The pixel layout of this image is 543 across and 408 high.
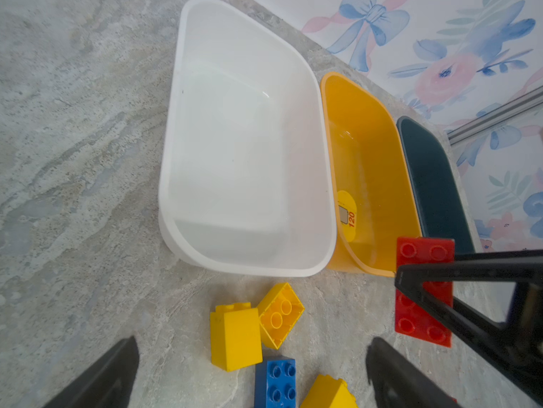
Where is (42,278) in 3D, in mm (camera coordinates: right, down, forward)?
(-155, 47, 149)

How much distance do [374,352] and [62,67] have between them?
29.0 centimetres

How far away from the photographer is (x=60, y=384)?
138 mm

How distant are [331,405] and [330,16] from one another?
549mm

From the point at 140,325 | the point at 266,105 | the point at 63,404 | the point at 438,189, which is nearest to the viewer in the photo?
the point at 63,404

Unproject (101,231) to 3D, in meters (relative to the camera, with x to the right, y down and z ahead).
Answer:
(-0.133, 0.020, 0.176)

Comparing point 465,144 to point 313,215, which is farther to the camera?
point 465,144

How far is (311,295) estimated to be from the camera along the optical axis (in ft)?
0.915

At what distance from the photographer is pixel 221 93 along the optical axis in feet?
0.934

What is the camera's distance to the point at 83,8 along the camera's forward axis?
0.222 meters

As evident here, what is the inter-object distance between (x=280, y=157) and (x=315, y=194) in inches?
2.94

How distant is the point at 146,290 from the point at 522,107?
940mm

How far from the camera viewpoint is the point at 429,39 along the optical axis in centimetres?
52.5

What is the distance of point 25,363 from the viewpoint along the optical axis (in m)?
0.132

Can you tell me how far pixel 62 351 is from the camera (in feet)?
0.472

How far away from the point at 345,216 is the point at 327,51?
34.0 centimetres

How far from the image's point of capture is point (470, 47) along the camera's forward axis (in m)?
0.550

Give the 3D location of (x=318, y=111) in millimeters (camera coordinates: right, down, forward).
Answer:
(52, -97, 281)

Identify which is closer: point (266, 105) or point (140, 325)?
point (140, 325)

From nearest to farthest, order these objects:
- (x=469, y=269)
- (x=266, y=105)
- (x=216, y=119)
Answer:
(x=469, y=269) → (x=216, y=119) → (x=266, y=105)

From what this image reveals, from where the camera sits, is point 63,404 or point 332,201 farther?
point 332,201

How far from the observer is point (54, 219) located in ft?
0.530

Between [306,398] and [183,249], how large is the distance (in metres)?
0.199
